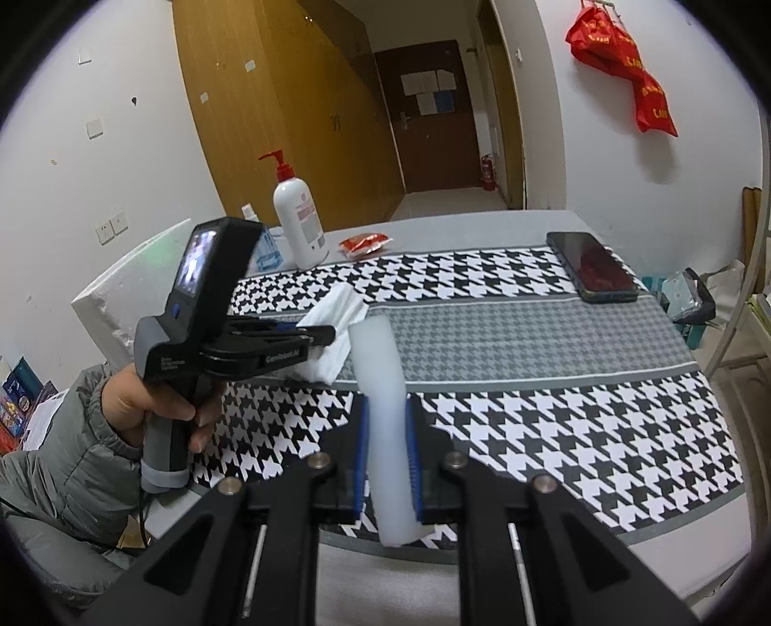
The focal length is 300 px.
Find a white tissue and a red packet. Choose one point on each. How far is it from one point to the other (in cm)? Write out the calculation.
White tissue: pixel (338, 308), depth ≈ 30.0 cm
Red packet: pixel (364, 243), depth ≈ 43.2 cm
Difference in the image plane ≈ 10.8 cm
Depth difference = 43.2 - 30.0 = 13.2 cm
Distance = √(difference in the image plane² + depth difference²) = √(10.8² + 13.2²) = 17.1 cm
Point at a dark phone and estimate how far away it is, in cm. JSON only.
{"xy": [595, 270], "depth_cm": 27.7}
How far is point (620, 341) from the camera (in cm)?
20.7
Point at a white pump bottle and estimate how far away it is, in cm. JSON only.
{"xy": [299, 227], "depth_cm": 41.9}
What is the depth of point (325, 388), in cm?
25.1
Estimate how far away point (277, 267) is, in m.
0.512
